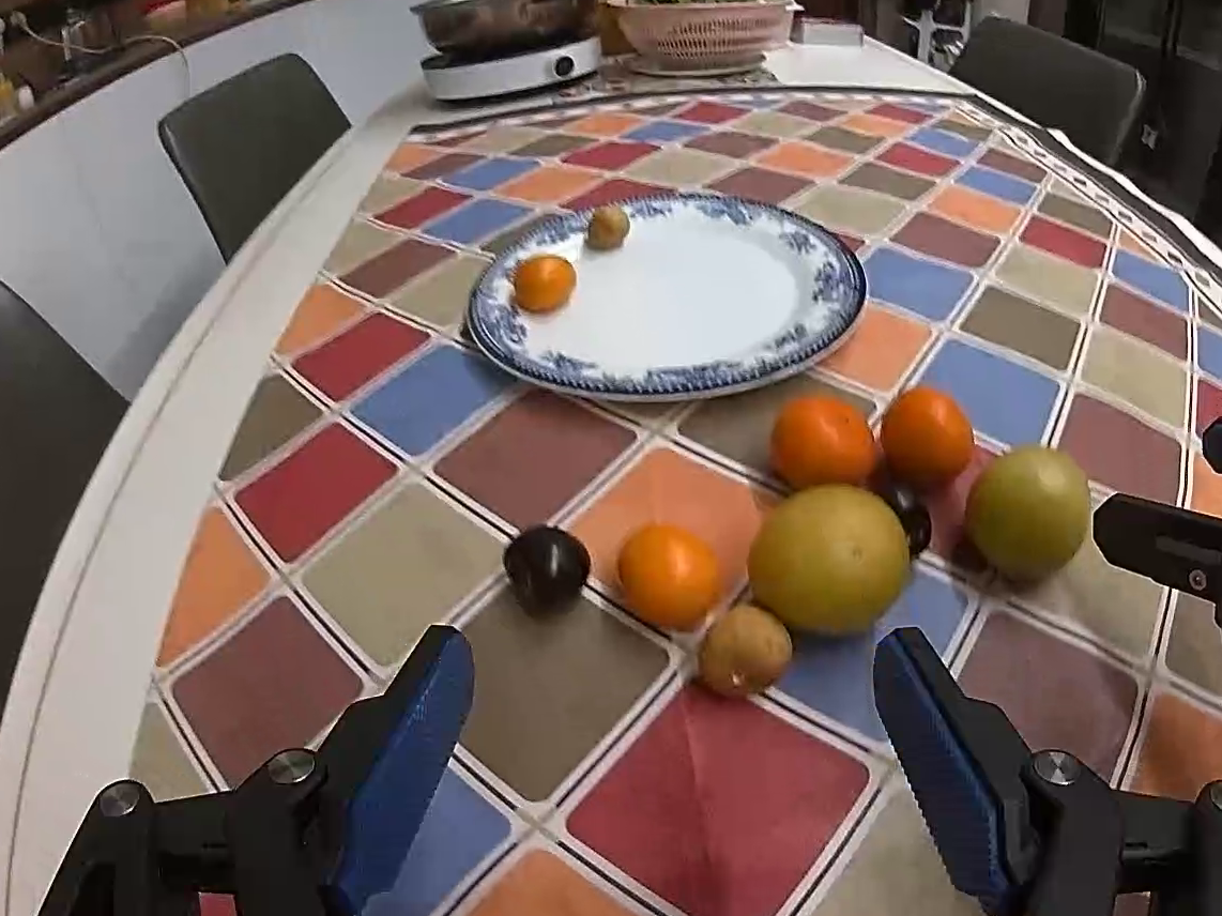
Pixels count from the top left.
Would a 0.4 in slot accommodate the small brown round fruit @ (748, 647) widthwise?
no
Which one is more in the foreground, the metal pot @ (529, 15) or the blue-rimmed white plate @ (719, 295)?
the blue-rimmed white plate
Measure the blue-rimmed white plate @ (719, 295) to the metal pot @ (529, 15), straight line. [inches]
22.5 in
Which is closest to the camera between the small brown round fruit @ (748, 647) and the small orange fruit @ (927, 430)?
the small brown round fruit
